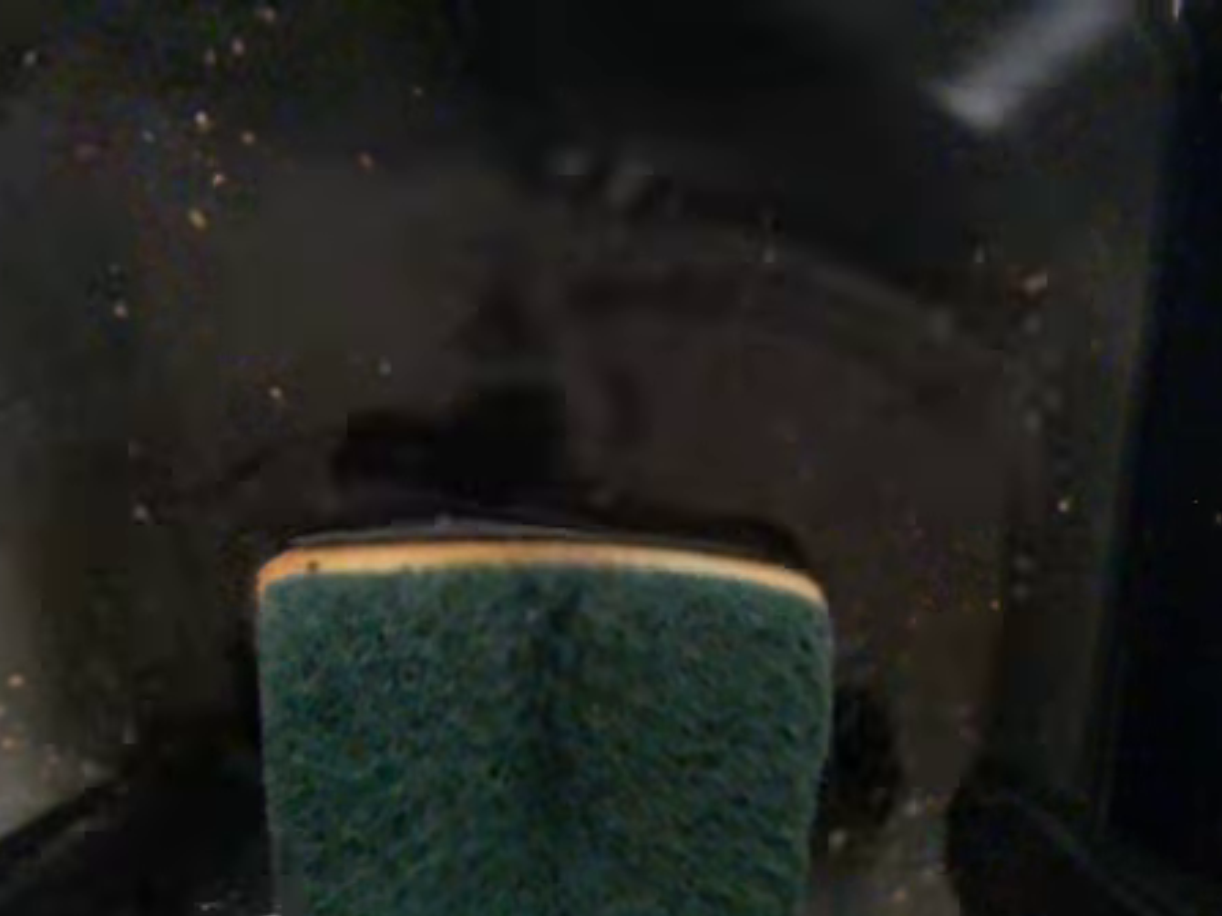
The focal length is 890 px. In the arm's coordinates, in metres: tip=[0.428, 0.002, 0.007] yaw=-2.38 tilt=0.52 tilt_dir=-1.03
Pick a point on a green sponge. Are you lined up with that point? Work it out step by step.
Green sponge: at (542, 766)
Spot straight below the gripper: (559, 797)
Offset right in the picture ≈ -0.002 m
Offset up in the picture ≈ 0.003 m
Picture right, in the arm's axes = (cos(yaw), sin(yaw)) = (cos(-2.38), sin(-2.38)) = (-0.724, -0.690)
Picture up, in the arm's axes = (-sin(yaw), cos(yaw)) = (0.690, -0.724)
Move = offset right * picture right + offset up * picture up = -0.002 * (-0.724, -0.690) + 0.003 * (0.690, -0.724) = (0.004, -0.001) m
Goal = tip + move = (0.428, 0.002) + (0.004, -0.001) = (0.432, 0.001) m
Distance to move = sqrt(0.004^2 + (-0.001)^2) = 0.004 m
Lined up (within 0.02 m)? 0.004 < 0.02, so yes
